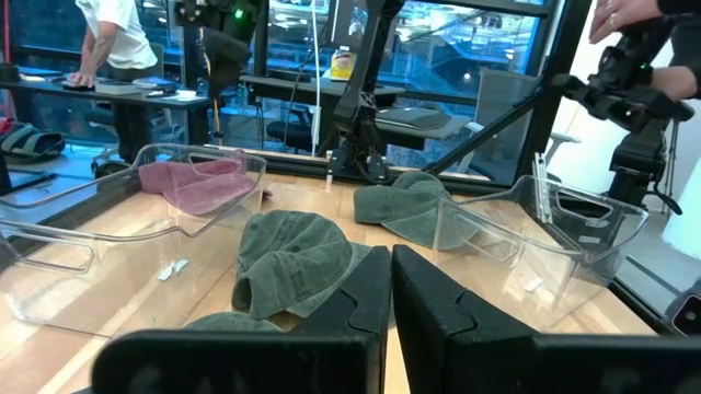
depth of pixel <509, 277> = 377 mm
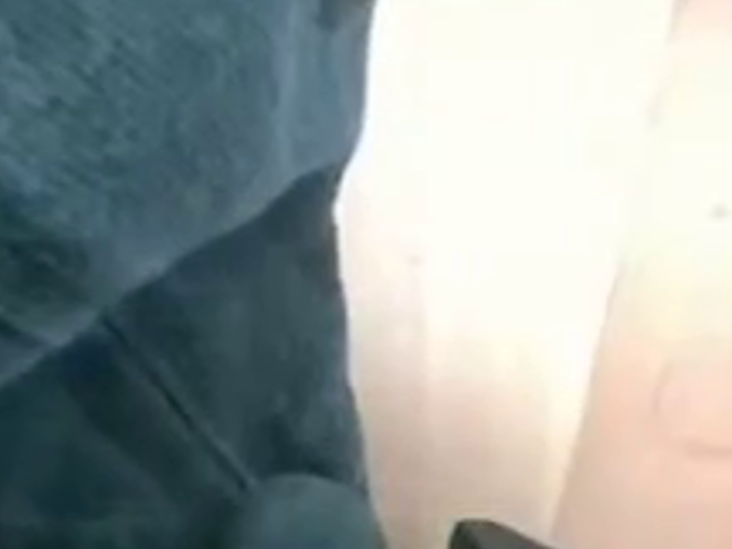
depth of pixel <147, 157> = 84 mm
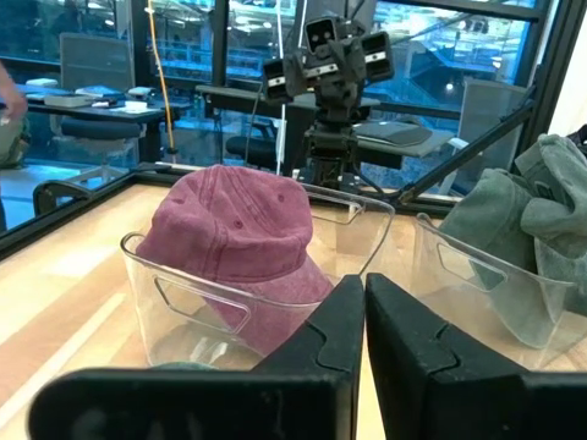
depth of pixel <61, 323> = 360 mm
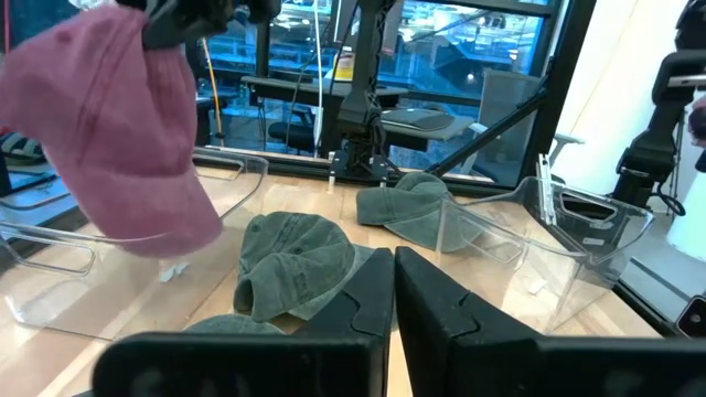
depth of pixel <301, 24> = 2374 mm
